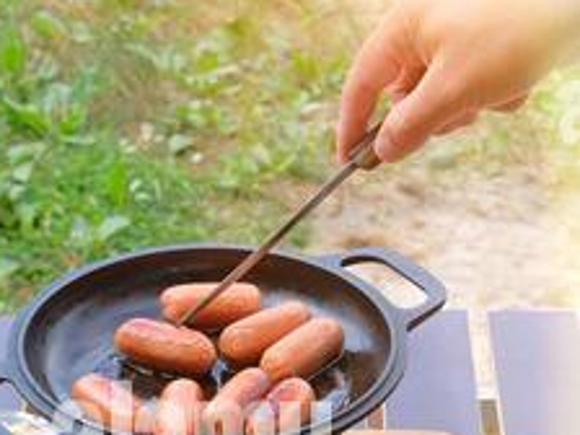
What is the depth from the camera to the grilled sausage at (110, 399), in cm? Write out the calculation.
Opposite edges: (72, 388), (139, 412)
True size across the view ≈ 8.4 cm
Size in the image = √((139 - 72)² + (412 - 388)²) = 71 px
Focal length ≈ 1880 px
Distance from the camera = focal length × true size / size in the image = 1880 × 8.4 / 71 = 222.4 cm
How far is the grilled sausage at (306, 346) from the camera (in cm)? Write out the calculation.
Opposite edges: (266, 376), (341, 325)
True size across the view ≈ 11.2 cm
Size in the image = √((341 - 266)² + (376 - 325)²) = 91 px
Distance from the camera = focal length × true size / size in the image = 1880 × 11.2 / 91 = 231.4 cm
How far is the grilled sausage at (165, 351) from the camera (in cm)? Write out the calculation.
Opposite edges: (115, 335), (215, 360)
True size across the view ≈ 12.9 cm
Size in the image = √((215 - 115)² + (360 - 335)²) = 103 px
Distance from the camera = focal length × true size / size in the image = 1880 × 12.9 / 103 = 235.5 cm
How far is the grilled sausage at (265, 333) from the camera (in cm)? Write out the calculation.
Opposite edges: (229, 365), (302, 302)
True size across the view ≈ 12.1 cm
Size in the image = √((302 - 229)² + (365 - 302)²) = 96 px
Distance from the camera = focal length × true size / size in the image = 1880 × 12.1 / 96 = 237.0 cm
